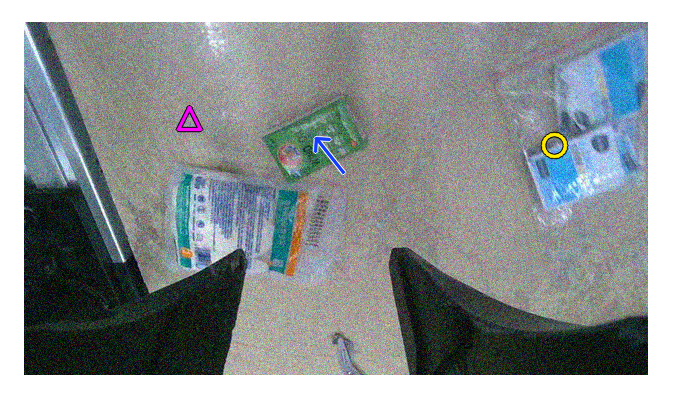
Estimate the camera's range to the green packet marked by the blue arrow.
19.1 centimeters

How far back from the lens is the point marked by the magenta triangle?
20.4 centimeters

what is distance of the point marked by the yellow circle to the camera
20.7 centimeters

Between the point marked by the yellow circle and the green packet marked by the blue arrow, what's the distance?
15.6 centimeters

